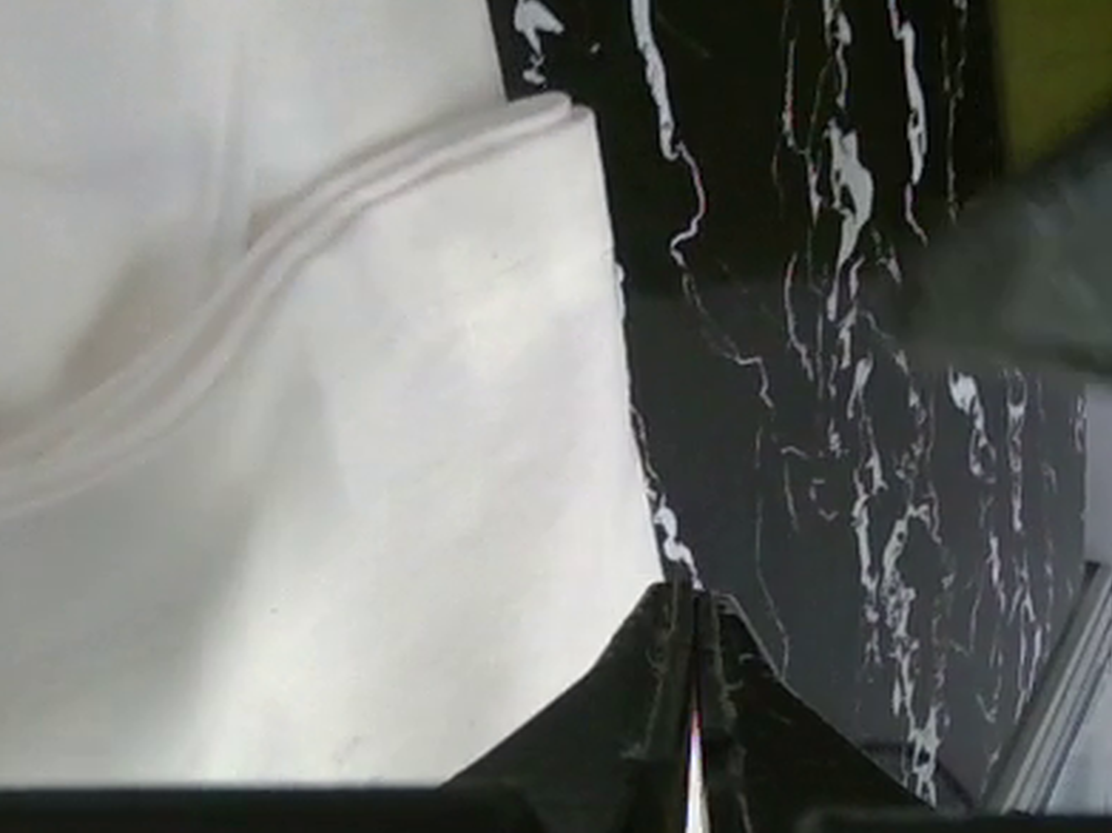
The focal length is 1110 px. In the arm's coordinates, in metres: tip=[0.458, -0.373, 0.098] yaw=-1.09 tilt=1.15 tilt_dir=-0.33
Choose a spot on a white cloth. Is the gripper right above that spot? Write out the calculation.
White cloth: at (220, 461)
Going straight down, the gripper lands at: (368, 549)
Offset right in the picture ≈ -0.025 m
Offset up in the picture ≈ 0.019 m
Picture right, in the arm's axes = (cos(yaw), sin(yaw)) = (cos(-1.09), sin(-1.09)) = (0.462, -0.887)
Picture up, in the arm's axes = (-sin(yaw), cos(yaw)) = (0.887, 0.462)
Move = offset right * picture right + offset up * picture up = -0.025 * (0.462, -0.887) + 0.019 * (0.887, 0.462) = (0.005, 0.031) m
New position = tip + move = (0.458, -0.373) + (0.005, 0.031) = (0.463, -0.342) m
Length of the move = sqrt(0.005^2 + 0.031^2) = 0.031 m
Lined up (within 0.02 m)? 0.031 >= 0.02, so no
